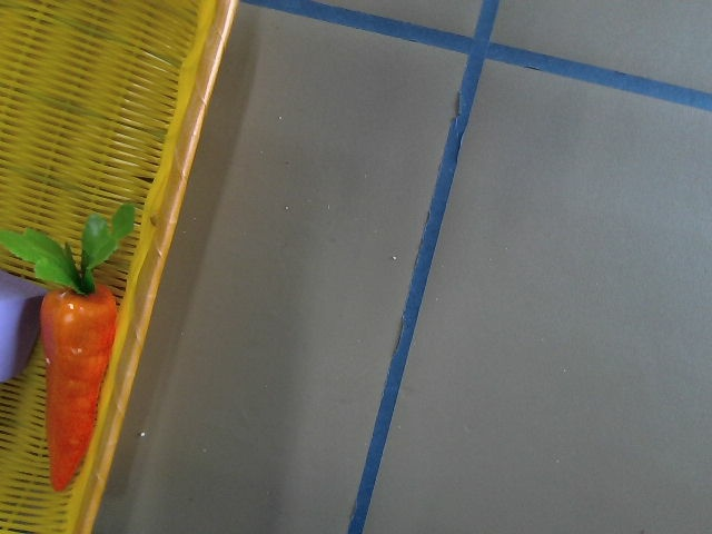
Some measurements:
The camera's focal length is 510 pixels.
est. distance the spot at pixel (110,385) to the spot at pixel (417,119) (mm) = 246
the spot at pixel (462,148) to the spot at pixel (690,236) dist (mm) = 157
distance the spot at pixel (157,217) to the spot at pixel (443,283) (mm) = 179
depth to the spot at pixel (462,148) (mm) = 327
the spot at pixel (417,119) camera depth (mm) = 326
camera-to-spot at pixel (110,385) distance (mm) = 301
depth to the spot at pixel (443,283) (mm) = 337
